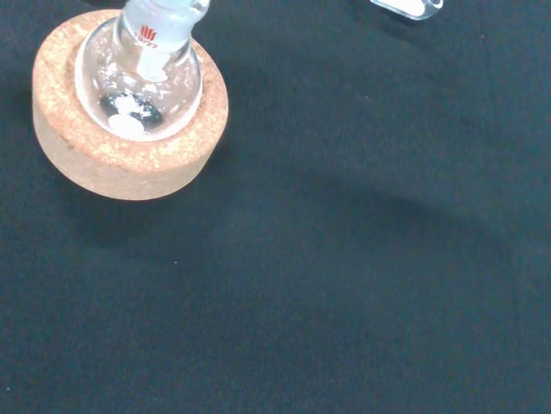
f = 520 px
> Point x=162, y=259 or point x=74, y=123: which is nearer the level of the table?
point x=162, y=259
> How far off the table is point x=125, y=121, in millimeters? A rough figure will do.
32 mm
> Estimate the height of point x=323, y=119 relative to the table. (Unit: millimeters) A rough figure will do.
0 mm
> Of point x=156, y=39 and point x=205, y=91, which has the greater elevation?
point x=156, y=39
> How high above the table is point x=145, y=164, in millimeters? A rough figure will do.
30 mm
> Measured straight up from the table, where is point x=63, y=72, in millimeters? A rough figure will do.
31 mm
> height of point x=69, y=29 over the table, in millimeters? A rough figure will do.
31 mm
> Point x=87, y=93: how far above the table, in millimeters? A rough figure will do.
33 mm
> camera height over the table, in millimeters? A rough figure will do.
216 mm
